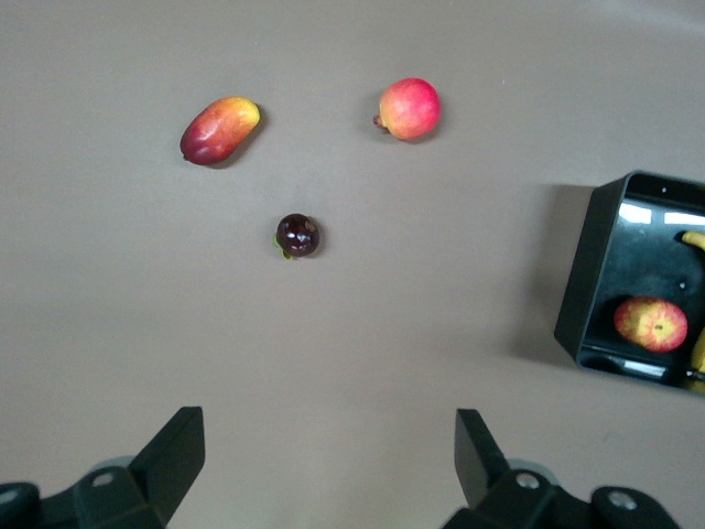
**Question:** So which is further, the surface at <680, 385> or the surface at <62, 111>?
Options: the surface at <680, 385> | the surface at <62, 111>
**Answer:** the surface at <62, 111>

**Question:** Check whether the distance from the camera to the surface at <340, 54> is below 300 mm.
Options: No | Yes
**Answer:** No

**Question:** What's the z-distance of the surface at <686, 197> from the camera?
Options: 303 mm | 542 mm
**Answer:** 542 mm

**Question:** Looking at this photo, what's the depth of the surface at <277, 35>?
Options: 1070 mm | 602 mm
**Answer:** 602 mm

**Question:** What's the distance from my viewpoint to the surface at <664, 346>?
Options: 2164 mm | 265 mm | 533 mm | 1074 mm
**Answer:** 533 mm

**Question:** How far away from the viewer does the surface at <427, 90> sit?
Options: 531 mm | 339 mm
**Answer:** 531 mm

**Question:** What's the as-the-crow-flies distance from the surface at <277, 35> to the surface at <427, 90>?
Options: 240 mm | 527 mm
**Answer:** 240 mm

